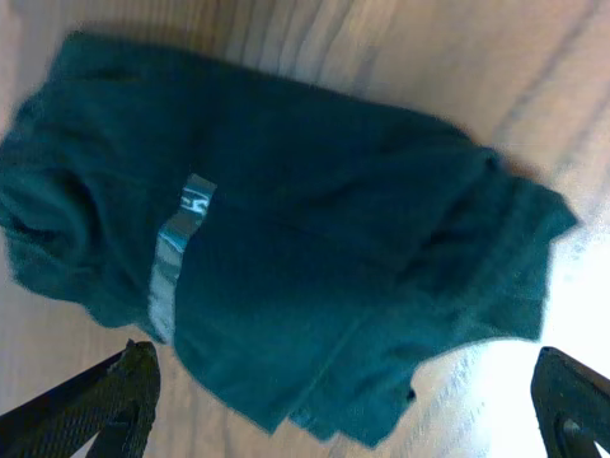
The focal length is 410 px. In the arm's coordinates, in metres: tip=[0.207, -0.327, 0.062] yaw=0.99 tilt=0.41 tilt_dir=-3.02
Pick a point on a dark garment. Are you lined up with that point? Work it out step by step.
Dark garment: at (272, 255)
Going straight down, the gripper lands at: (382, 315)
Error right in the image ≈ -0.038 m
Error up in the image ≈ 0.019 m
Image right, in the arm's axes = (cos(yaw), sin(yaw)) = (cos(0.99), sin(0.99)) = (0.549, 0.836)
Image up, in the arm's axes = (-sin(yaw), cos(yaw)) = (-0.836, 0.549)
Move = error right × image right + error up × image up = -0.038 × (0.549, 0.836) + 0.019 × (-0.836, 0.549) = (-0.037, -0.021) m
New position = tip + move = (0.207, -0.327) + (-0.037, -0.021) = (0.170, -0.348) m
Distance to move = √((-0.037)² + (-0.021)²) = 0.043 m
Lined up (within 0.02 m)? 0.043 ≥ 0.02, so no
